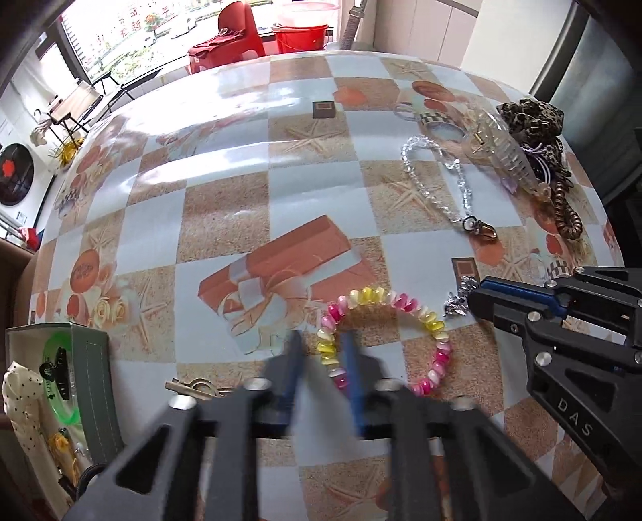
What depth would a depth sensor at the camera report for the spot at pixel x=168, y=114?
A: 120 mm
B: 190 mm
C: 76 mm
B
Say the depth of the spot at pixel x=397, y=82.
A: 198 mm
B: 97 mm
A
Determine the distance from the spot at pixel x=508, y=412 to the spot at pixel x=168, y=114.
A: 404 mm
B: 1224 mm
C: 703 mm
A
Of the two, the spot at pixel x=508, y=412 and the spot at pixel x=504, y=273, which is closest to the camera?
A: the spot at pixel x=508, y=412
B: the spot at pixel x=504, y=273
A
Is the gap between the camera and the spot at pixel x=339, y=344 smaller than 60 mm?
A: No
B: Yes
A
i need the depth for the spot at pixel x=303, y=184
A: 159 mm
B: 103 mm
A
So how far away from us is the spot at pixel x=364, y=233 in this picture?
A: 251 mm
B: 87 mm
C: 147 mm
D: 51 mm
C
